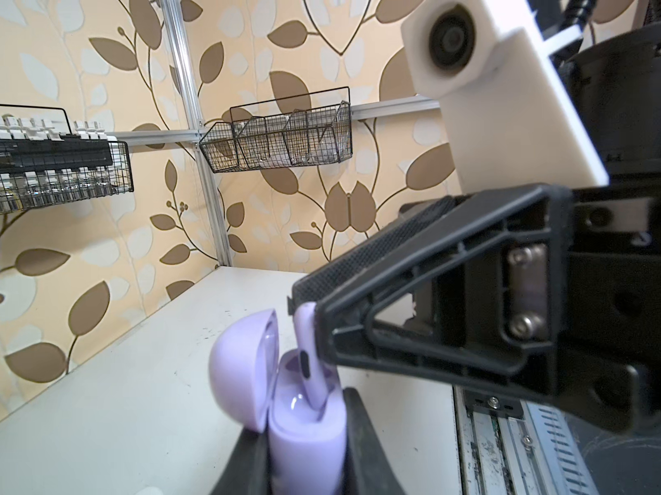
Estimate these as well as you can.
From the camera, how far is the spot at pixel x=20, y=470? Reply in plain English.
The spot at pixel x=20, y=470 lies at roughly 357 millimeters from the camera.
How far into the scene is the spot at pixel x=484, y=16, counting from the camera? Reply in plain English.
The picture puts the spot at pixel x=484, y=16 at a depth of 97 millimeters.
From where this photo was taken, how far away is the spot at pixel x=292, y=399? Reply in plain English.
The distance from the camera to the spot at pixel x=292, y=399 is 72 millimeters.
